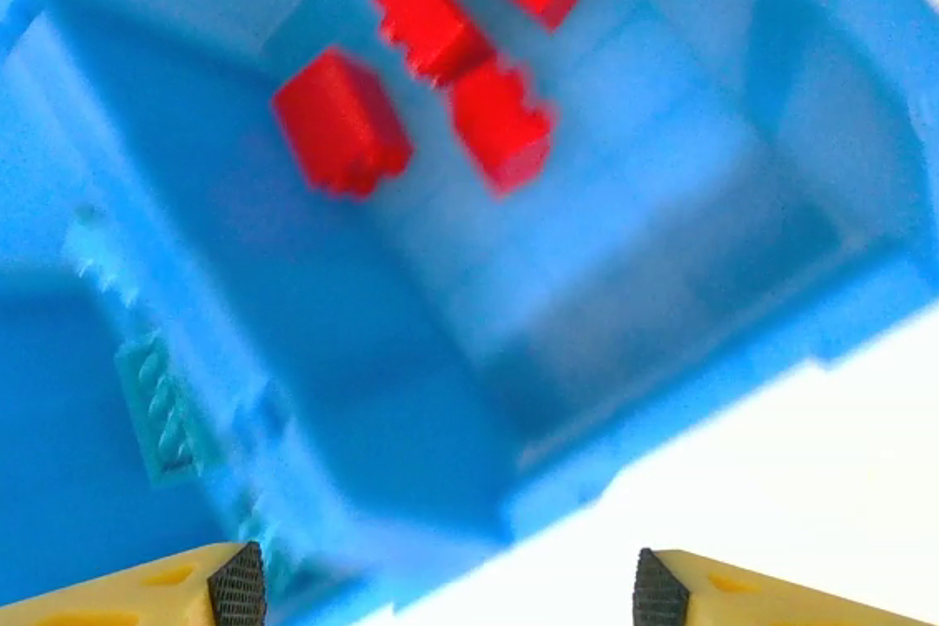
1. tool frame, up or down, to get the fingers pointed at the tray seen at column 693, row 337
Down.
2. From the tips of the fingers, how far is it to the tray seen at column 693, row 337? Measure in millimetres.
Approx. 154 millimetres.
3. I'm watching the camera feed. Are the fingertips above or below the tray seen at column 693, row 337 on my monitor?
Below.
